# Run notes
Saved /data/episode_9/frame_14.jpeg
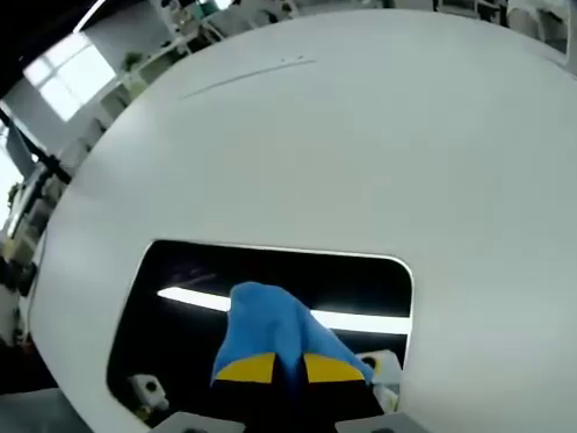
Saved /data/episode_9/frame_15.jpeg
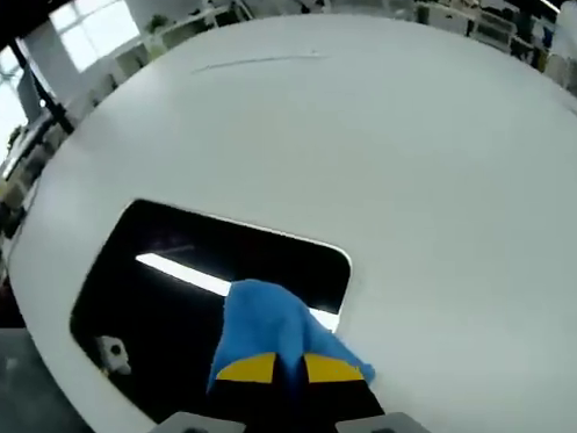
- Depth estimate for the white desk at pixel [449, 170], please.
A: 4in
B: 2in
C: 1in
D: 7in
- D
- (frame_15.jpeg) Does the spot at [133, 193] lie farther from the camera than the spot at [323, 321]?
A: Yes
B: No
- A
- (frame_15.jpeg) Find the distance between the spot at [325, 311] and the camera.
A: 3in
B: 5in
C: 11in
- B
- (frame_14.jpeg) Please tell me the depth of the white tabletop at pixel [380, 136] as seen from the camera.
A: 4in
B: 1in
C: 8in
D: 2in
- C
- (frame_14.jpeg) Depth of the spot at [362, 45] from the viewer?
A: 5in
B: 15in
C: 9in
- B
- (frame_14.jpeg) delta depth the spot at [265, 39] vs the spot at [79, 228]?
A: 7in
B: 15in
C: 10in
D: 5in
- C
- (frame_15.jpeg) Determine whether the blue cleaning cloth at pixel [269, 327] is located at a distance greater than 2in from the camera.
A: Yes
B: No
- A
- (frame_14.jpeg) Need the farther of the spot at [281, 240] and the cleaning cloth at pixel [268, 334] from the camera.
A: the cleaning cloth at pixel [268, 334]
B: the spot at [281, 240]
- B
